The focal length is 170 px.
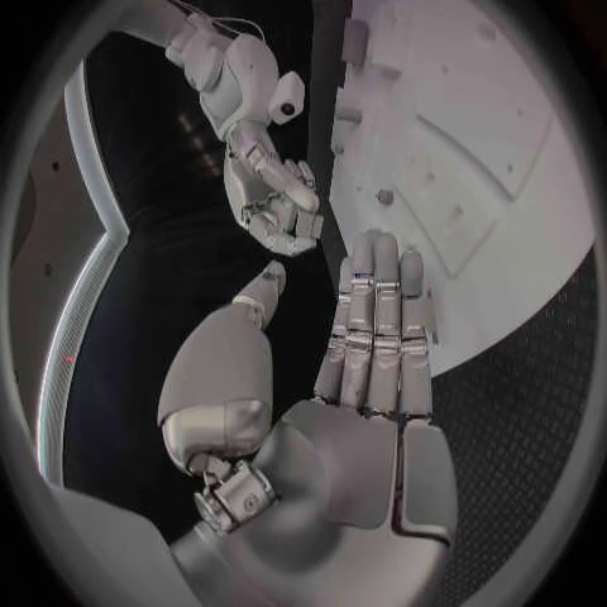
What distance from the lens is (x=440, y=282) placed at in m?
0.13

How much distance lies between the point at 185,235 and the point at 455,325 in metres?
1.54

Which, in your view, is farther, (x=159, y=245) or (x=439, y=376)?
(x=159, y=245)

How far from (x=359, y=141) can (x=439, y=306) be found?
0.679 ft

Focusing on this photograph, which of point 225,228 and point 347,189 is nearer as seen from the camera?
point 347,189

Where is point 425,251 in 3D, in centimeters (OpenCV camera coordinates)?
(11.5, -4.1, 14.2)

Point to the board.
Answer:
[506, 166]

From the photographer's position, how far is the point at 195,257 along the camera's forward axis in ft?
3.30

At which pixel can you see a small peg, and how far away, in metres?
[385, 197], 0.176 metres

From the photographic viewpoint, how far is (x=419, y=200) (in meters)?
0.13

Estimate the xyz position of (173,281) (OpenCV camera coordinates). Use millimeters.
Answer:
(-859, -117, 912)

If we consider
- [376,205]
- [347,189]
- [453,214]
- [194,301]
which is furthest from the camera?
[194,301]

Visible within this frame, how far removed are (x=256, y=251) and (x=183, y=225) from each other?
0.78 meters

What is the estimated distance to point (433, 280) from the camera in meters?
0.14

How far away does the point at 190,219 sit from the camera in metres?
1.21

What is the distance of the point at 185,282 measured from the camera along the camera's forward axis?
909 millimetres

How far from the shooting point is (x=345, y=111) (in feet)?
0.57

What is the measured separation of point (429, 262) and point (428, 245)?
1.3 centimetres

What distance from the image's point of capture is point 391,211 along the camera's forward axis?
0.18m
